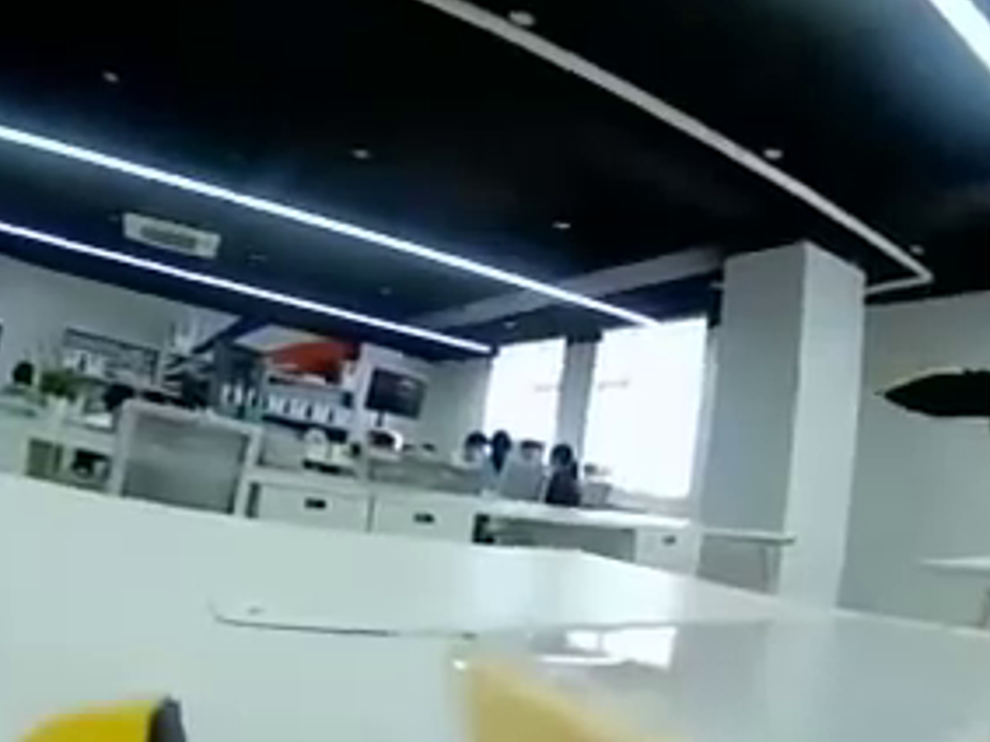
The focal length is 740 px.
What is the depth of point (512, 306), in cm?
617.6
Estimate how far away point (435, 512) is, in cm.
261.5
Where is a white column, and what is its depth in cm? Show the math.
Location: (792, 327)
Edges: (771, 527), (800, 245)
Size in pixels = √((800 − 771)² + (527 − 245)²) = 283 px
True size ≈ 183.2 cm
Distance from the camera = focal length × true size / size in pixels = 740 × 183.2 / 283 = 479.0 cm
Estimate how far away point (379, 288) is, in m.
5.980
